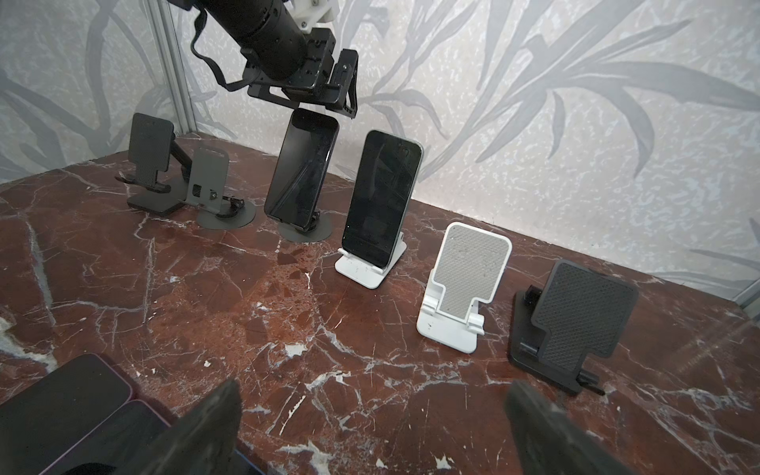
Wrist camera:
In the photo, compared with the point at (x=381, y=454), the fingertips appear higher.
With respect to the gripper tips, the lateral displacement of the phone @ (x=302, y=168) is 9.8 centimeters to the left.
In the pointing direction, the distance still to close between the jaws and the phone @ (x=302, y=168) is 30.6 centimeters.
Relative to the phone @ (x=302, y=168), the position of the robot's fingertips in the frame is lower.
